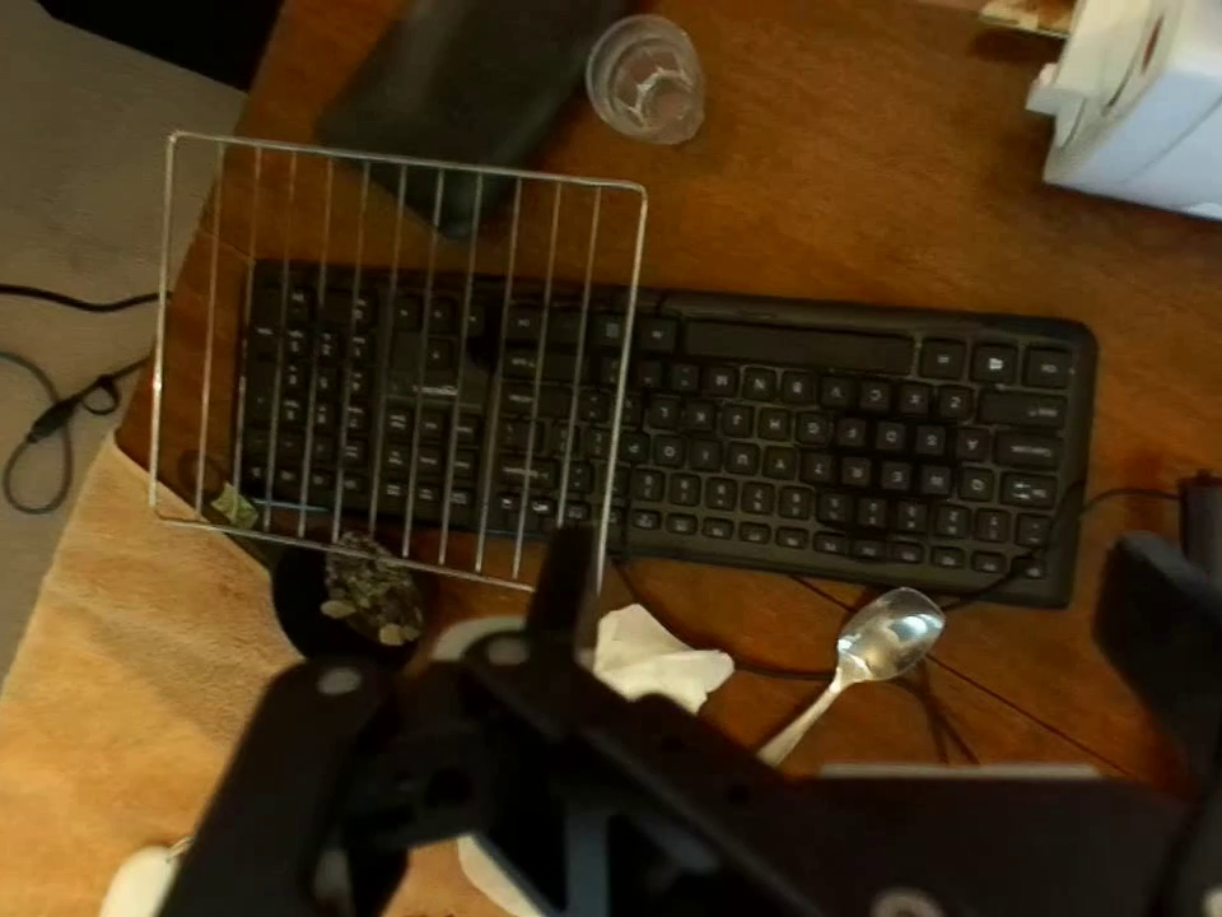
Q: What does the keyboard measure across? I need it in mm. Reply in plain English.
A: Best guess: 138 mm.
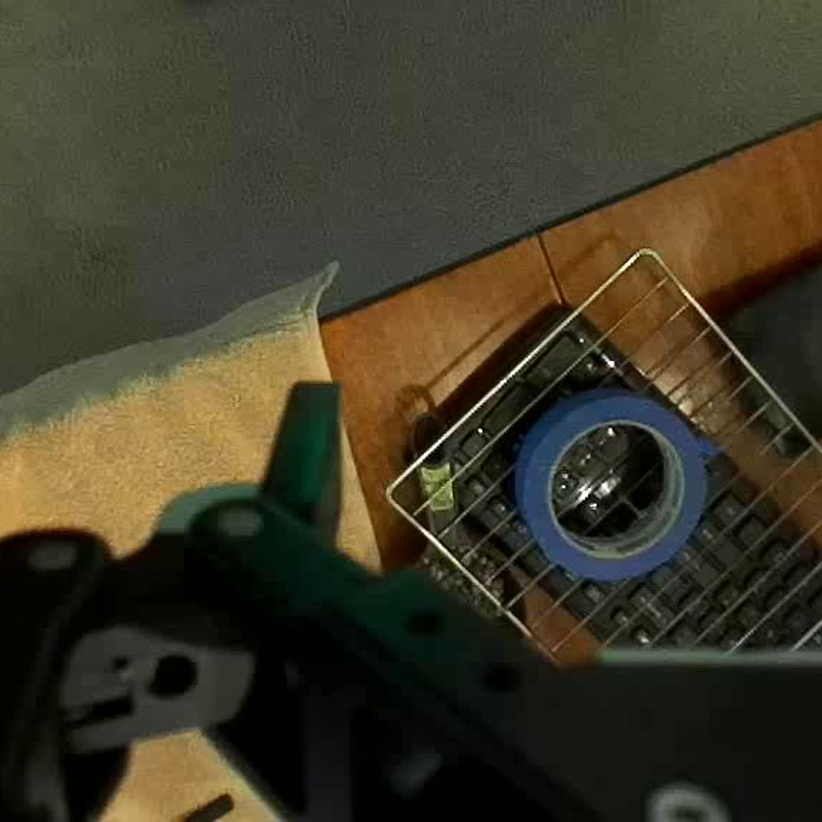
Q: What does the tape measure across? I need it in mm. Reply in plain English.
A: Best guess: 109 mm.
